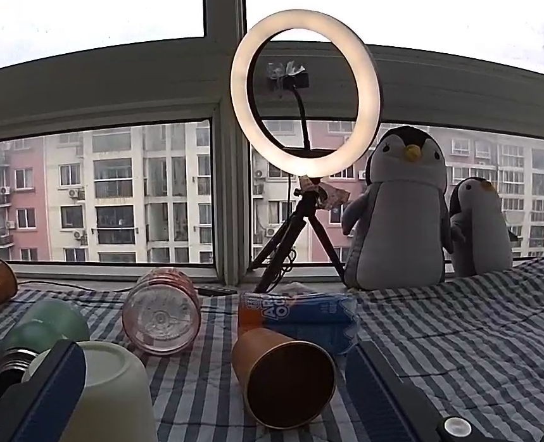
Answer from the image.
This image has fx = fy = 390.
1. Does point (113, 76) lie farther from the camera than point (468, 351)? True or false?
true
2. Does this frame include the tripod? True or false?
true
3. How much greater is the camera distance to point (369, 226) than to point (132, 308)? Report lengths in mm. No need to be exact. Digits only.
275
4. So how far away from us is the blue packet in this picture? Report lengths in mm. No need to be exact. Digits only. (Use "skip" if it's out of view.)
383
